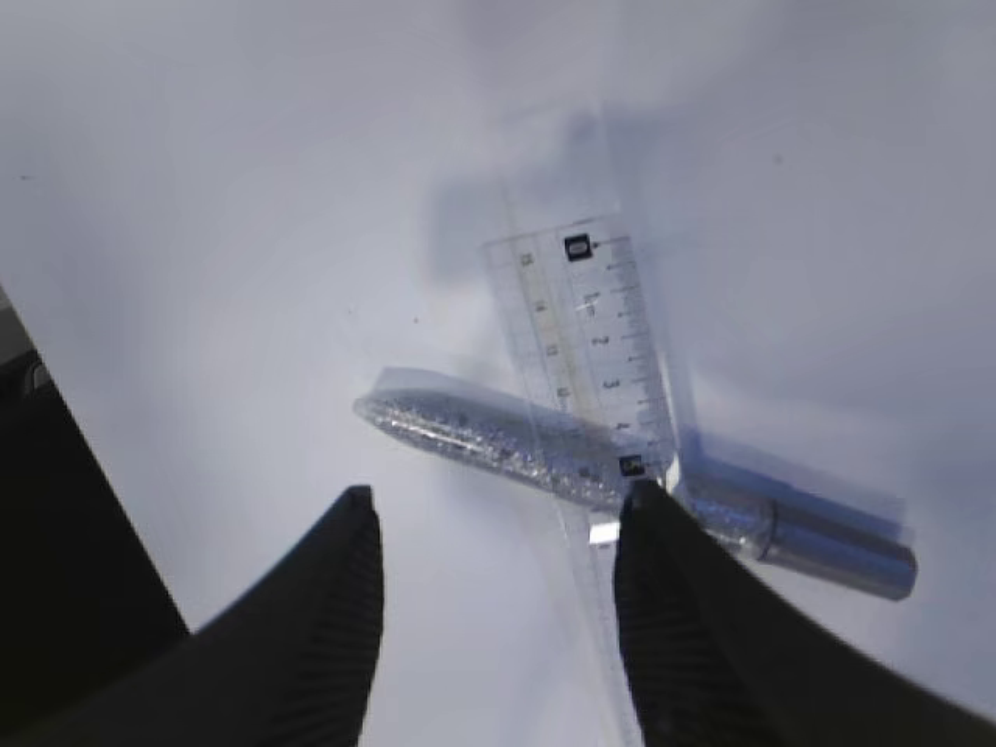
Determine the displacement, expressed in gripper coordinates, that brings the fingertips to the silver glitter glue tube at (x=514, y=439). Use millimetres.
Right 6 millimeters, down 24 millimeters, forward 58 millimeters
